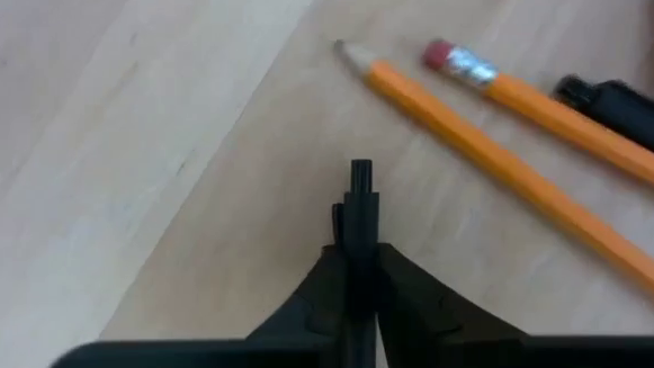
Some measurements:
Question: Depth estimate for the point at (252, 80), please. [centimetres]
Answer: 10.2

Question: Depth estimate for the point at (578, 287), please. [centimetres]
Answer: 10.6

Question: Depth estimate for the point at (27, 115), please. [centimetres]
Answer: 10.1

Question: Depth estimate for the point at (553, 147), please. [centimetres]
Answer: 10.5

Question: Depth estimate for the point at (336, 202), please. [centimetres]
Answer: 10.4

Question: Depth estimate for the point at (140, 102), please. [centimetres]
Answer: 10.2

